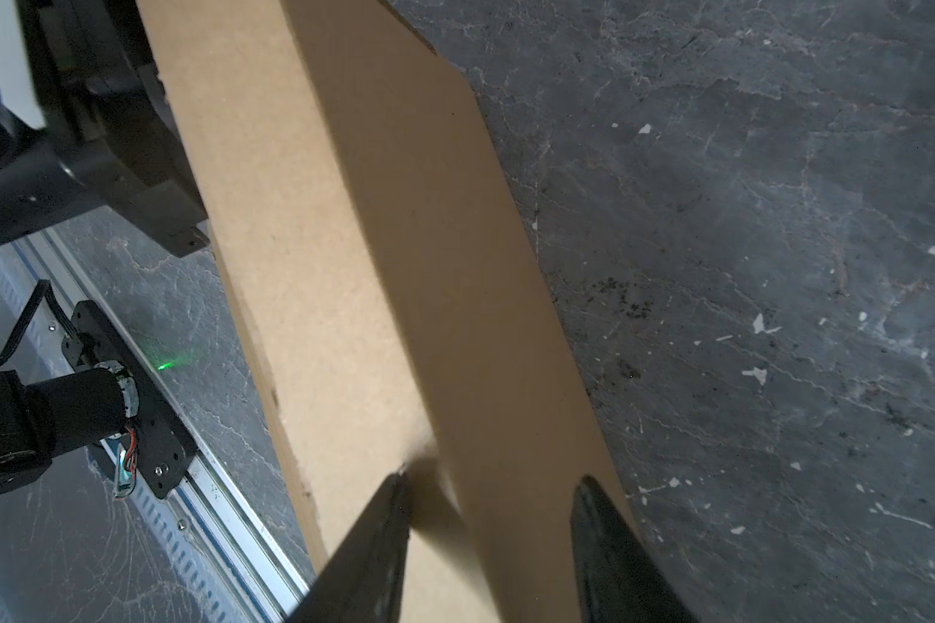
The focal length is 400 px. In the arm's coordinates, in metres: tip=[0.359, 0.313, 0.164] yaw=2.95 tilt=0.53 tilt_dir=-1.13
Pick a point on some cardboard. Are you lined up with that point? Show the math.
Cardboard: pixel (404, 341)
Spot straight below the gripper: (584, 346)
Error right in the image ≈ -0.023 m
Error up in the image ≈ 0.032 m
Image right, in the arm's axes = (cos(yaw), sin(yaw)) = (cos(2.95), sin(2.95)) = (-0.982, 0.190)
Image up, in the arm's axes = (-sin(yaw), cos(yaw)) = (-0.190, -0.982)
Move = error right × image right + error up × image up = -0.023 × (-0.982, 0.190) + 0.032 × (-0.190, -0.982) = (0.017, -0.036) m
Target = tip + move = (0.359, 0.313) + (0.017, -0.036) = (0.376, 0.277) m
Distance to move = √(0.017² + (-0.036)²) = 0.040 m
Lined up (within 0.02 m)? 0.040 ≥ 0.02, so no
